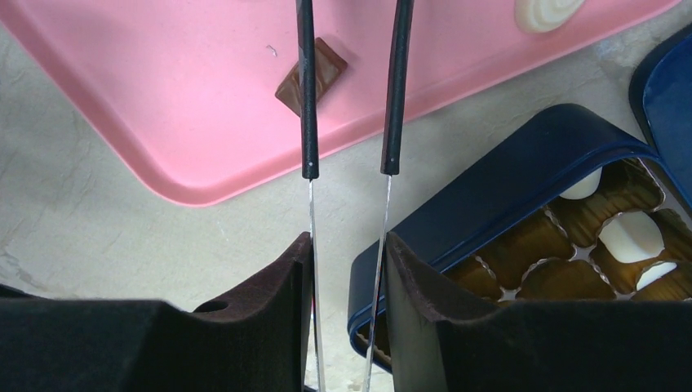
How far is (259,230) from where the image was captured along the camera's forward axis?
245mm

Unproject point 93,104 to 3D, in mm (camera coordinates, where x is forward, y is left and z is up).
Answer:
(192, 142, 53)

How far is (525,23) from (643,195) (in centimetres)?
10.0

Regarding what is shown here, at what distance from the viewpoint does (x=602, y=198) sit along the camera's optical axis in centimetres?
18.6

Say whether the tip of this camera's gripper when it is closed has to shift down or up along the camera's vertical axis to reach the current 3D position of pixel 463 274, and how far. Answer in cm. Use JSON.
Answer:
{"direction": "down", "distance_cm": 3.1}

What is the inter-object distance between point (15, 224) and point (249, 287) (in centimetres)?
27.0

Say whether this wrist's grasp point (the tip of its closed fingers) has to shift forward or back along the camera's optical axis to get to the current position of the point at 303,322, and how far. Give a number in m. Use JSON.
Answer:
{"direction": "back", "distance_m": 0.047}

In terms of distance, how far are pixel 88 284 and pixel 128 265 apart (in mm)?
47

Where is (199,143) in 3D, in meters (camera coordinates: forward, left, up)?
(0.208, 0.090, 0.035)

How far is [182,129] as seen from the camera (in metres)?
0.204

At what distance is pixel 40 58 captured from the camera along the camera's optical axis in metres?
0.176

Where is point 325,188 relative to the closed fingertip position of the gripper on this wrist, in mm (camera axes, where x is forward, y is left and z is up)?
(75, 16, 24)

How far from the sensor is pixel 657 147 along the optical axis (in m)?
0.189

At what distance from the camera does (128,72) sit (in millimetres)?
187

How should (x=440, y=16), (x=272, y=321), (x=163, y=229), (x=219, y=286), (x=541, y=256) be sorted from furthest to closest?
(x=219, y=286) → (x=163, y=229) → (x=541, y=256) → (x=440, y=16) → (x=272, y=321)

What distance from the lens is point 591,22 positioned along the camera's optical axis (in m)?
0.159

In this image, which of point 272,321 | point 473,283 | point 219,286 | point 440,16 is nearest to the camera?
point 272,321

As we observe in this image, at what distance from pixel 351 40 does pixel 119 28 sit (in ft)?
0.382

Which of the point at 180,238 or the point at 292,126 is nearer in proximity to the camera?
the point at 292,126

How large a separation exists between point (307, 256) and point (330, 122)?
0.104m

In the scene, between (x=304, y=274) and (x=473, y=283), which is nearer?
(x=304, y=274)

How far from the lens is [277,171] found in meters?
0.206

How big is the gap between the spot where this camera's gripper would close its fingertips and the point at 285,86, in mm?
82

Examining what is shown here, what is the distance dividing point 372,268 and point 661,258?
0.514 feet

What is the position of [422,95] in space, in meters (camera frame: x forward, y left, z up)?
(0.187, -0.037, 0.056)

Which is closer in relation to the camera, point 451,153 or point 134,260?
point 451,153

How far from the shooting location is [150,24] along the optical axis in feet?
0.572
